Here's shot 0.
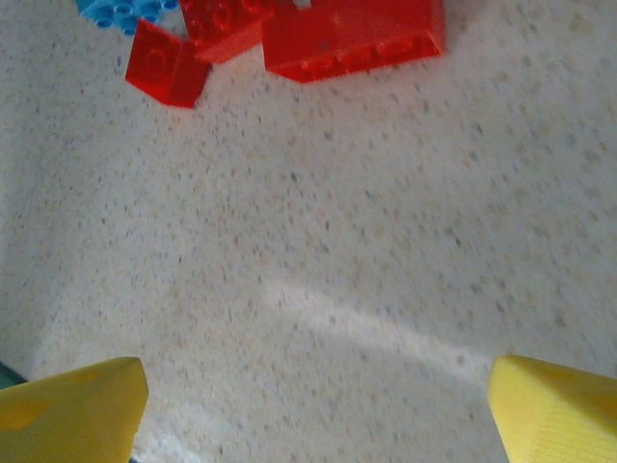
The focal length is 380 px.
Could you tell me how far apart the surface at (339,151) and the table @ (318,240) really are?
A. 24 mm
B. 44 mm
B. 44 mm

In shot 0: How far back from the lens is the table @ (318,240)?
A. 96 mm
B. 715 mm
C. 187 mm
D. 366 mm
C. 187 mm

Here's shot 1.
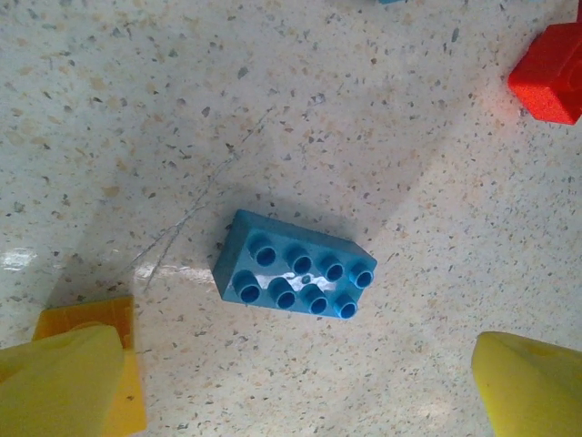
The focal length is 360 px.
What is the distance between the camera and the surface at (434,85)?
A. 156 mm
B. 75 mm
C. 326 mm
A. 156 mm

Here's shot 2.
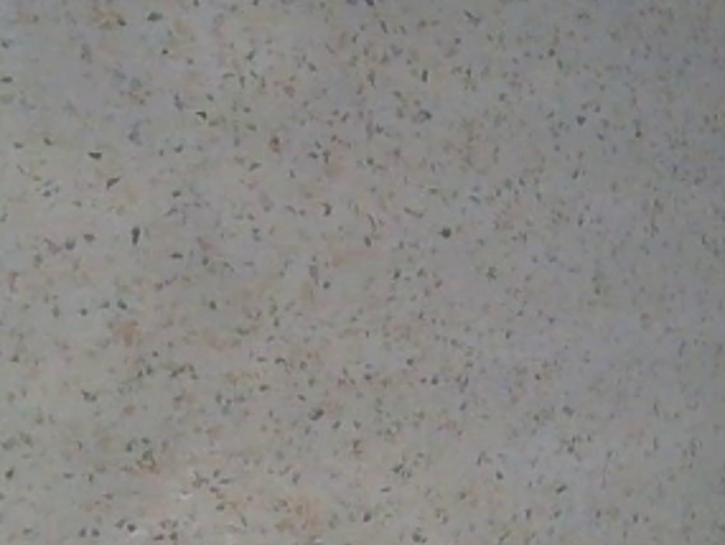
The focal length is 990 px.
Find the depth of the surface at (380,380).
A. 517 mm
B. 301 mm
B. 301 mm

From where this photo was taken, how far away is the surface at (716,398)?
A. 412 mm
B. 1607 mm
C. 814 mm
A. 412 mm

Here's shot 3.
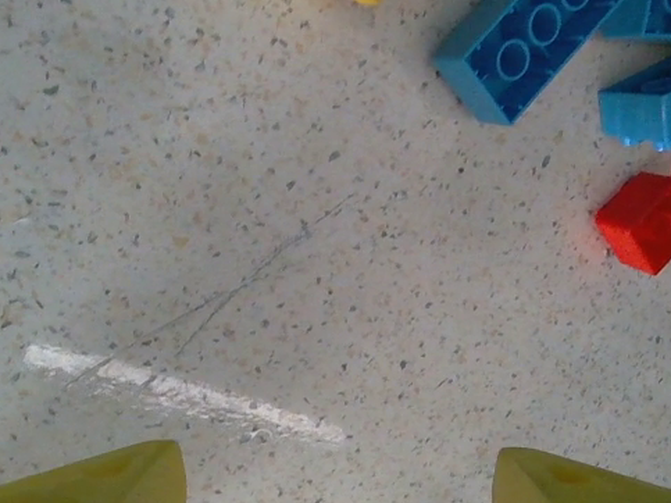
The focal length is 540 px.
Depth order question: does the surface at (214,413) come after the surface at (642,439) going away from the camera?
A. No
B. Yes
A. No

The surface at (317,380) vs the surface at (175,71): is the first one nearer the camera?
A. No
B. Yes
A. No

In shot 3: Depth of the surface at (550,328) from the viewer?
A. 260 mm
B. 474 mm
A. 260 mm

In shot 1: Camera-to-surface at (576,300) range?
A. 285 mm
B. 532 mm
A. 285 mm

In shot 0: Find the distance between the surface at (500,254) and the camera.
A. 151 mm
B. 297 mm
A. 151 mm

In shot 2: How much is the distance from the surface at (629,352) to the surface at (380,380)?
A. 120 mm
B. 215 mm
A. 120 mm

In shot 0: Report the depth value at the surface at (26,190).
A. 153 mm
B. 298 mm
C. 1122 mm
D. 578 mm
B. 298 mm

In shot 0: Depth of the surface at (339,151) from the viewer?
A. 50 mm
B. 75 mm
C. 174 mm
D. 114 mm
C. 174 mm

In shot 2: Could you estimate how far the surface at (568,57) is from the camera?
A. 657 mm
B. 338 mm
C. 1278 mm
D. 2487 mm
B. 338 mm

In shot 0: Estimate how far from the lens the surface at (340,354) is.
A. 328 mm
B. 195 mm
B. 195 mm

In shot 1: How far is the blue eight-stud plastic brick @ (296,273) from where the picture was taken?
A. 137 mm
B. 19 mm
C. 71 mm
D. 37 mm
A. 137 mm

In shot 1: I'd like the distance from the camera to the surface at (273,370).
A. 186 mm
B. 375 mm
A. 186 mm

